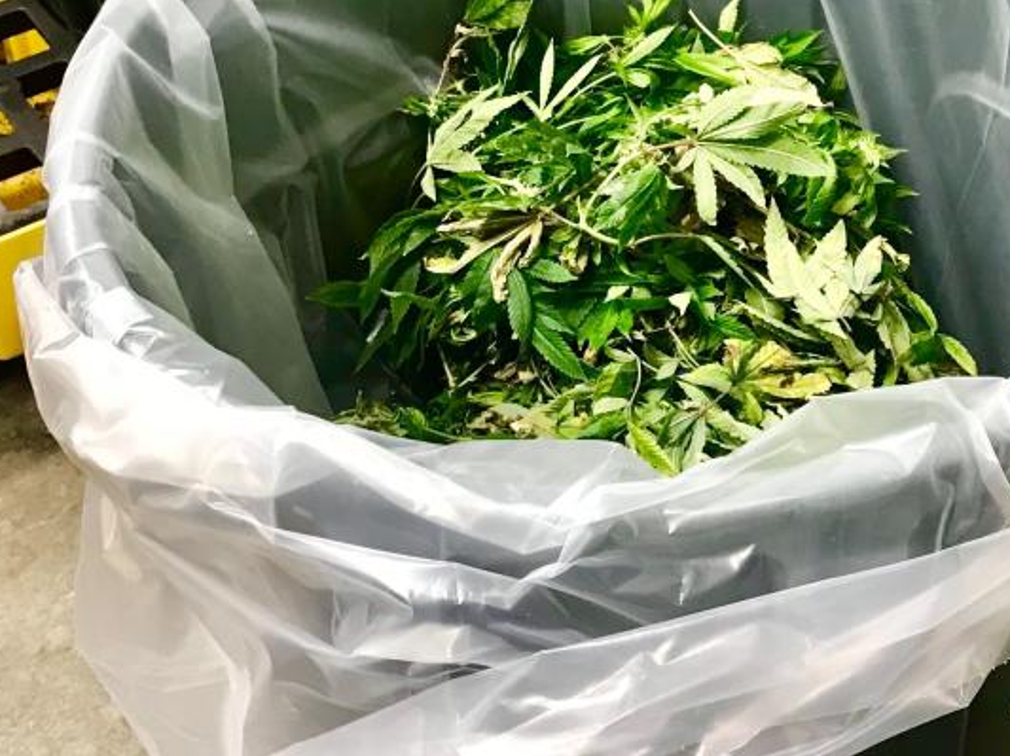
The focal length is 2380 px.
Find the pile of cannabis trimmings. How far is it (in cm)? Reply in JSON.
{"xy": [635, 237], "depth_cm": 146.3}
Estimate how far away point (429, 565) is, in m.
1.105
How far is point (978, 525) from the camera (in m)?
1.138
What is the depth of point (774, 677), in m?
1.127
